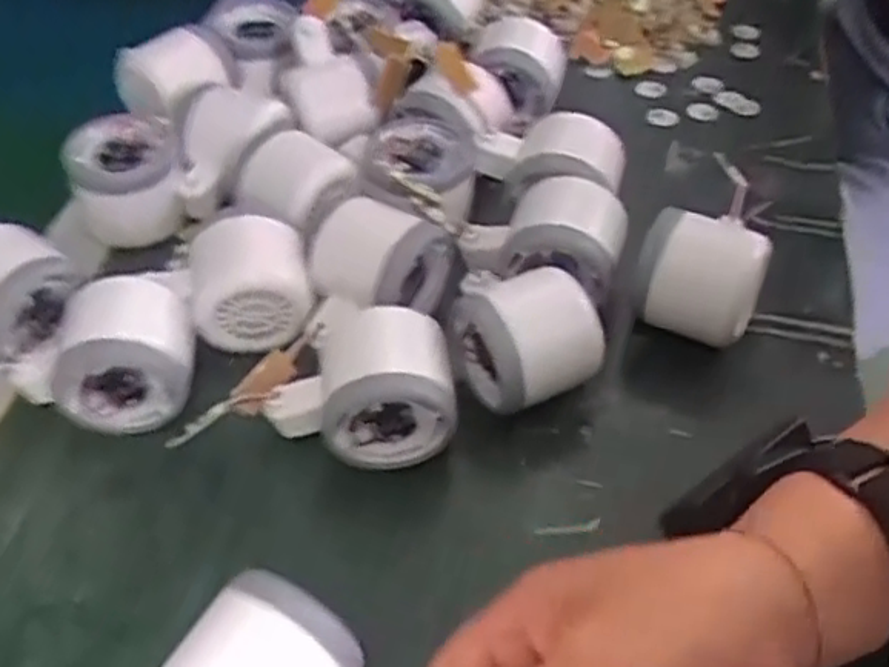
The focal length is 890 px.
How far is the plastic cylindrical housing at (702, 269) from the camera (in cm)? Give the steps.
Edge pixels: (728, 217), (688, 338)
Actual size ≈ 6.6 cm
Apparent size = √((728 - 688)² + (338 - 217)²) = 127 px
Distance from the camera = focal length × actual size / apparent size = 890 × 6.6 / 127 = 46.3 cm
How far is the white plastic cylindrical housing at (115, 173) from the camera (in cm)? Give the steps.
Edge pixels: (122, 113), (122, 248)
Actual size ≈ 7.6 cm
Apparent size = 248 - 113 = 135 px
Distance from the camera = focal length × actual size / apparent size = 890 × 7.6 / 135 = 50.1 cm
